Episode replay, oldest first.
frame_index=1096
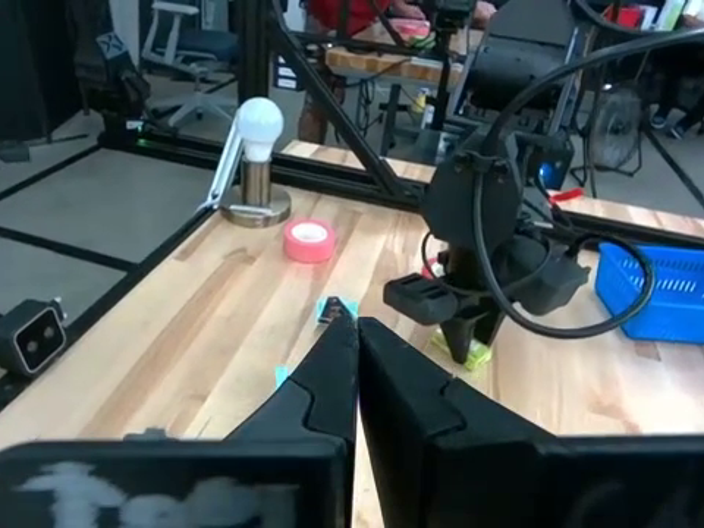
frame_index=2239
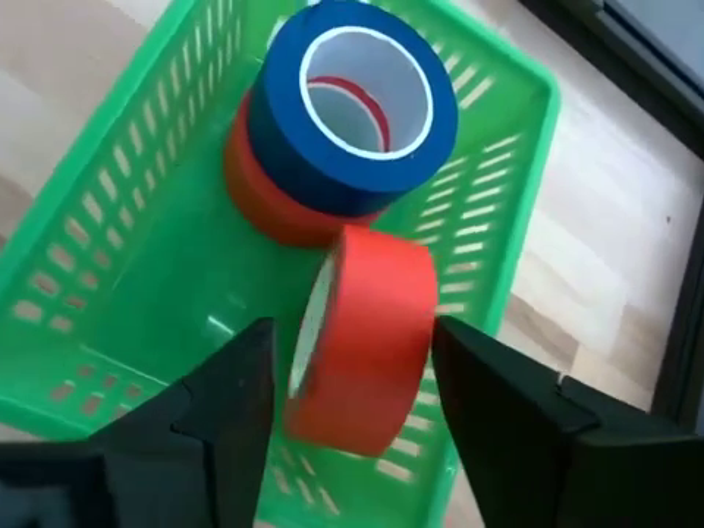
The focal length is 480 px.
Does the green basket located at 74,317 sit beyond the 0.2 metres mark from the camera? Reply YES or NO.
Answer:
NO
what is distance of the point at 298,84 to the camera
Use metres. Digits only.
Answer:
0.131
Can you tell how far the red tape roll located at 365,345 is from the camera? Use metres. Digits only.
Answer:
0.105
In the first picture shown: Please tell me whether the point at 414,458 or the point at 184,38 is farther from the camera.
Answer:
point at 184,38
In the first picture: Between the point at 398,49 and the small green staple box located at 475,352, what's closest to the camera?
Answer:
small green staple box located at 475,352
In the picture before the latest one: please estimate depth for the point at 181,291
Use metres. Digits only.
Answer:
0.495
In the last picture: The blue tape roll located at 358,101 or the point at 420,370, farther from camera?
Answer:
blue tape roll located at 358,101
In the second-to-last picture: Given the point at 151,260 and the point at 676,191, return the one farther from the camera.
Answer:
point at 676,191
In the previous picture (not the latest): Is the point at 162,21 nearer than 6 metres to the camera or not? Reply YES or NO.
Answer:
YES
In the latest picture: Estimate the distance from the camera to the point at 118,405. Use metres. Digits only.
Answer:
0.118
